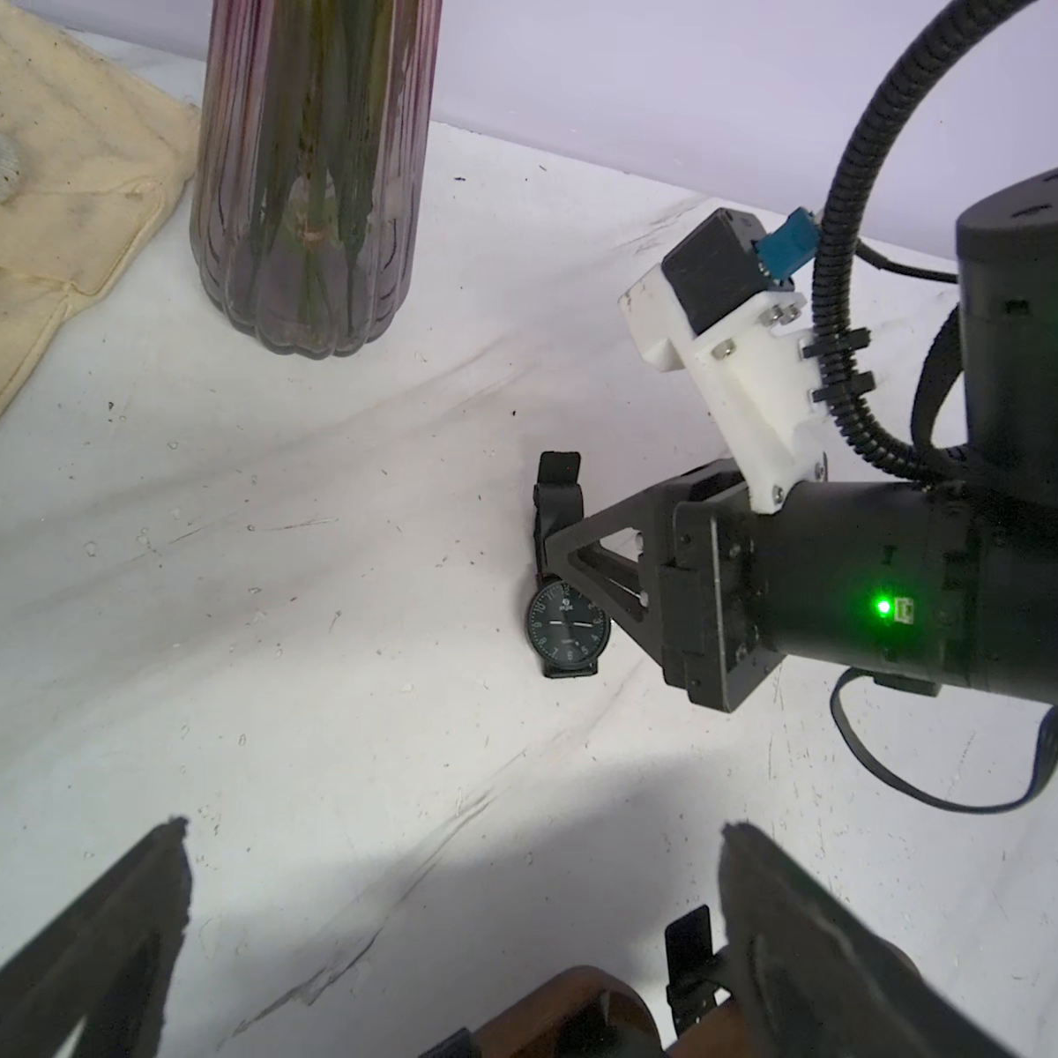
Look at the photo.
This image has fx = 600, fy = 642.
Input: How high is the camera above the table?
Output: 0.259 m
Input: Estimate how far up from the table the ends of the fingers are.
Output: 0.158 m
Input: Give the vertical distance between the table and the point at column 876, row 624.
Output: 0.138 m
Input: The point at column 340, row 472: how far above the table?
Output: 0.000 m
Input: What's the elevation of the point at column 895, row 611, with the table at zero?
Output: 0.144 m
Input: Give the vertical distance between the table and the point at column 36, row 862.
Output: 0.000 m
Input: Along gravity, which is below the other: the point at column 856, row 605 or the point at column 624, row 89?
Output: the point at column 624, row 89
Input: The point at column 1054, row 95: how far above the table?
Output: 0.121 m
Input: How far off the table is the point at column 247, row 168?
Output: 0.081 m
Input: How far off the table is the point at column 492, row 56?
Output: 0.035 m
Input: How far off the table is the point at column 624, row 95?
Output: 0.036 m
